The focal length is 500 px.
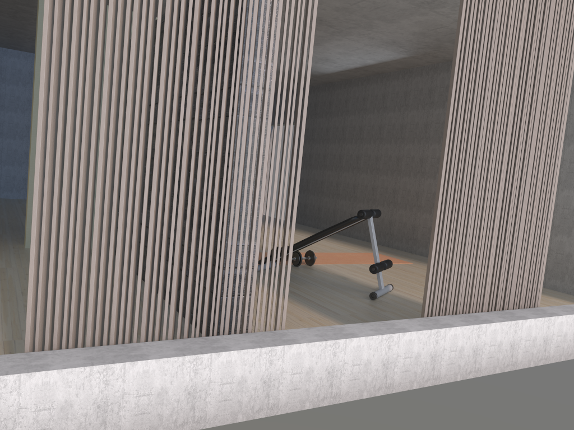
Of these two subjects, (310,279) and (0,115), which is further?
(0,115)

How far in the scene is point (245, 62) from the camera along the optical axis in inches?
82.8

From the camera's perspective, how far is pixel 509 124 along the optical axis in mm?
3016

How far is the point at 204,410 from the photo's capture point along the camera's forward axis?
1.97 m

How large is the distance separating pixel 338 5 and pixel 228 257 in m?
3.85

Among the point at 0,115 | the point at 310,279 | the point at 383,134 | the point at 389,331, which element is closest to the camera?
the point at 389,331

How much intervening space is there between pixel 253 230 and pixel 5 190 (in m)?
8.85

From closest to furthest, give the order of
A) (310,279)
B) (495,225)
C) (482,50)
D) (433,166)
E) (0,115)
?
(482,50), (495,225), (310,279), (433,166), (0,115)

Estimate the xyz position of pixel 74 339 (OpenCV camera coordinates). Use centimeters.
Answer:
(-82, 48, 191)

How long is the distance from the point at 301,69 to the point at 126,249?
111 centimetres

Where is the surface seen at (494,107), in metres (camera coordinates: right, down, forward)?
(1.22, -0.63, 2.93)

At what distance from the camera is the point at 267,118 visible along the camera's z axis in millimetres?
2755

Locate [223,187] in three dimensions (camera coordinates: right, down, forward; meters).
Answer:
(-0.27, -0.12, 2.12)

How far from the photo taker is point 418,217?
7.29m

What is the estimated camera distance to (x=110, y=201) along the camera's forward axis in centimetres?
192

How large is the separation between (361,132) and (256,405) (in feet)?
22.7

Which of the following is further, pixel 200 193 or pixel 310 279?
pixel 310 279

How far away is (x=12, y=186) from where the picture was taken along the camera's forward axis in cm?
944

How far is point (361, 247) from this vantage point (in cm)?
745

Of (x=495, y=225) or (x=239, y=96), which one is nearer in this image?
(x=239, y=96)

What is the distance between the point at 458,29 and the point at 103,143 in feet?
6.58

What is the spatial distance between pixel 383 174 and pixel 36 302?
6.69m

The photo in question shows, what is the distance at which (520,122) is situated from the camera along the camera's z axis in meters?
3.09
